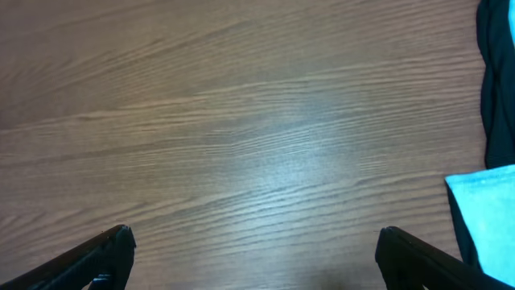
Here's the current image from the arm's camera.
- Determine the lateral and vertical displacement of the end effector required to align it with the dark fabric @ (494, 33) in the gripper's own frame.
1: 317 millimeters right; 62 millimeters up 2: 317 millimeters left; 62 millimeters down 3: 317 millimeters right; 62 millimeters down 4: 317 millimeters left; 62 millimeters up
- 1
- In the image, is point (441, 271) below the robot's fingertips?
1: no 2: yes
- 2
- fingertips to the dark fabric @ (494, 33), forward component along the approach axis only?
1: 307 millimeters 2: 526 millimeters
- 1
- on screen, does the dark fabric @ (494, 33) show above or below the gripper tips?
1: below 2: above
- 2
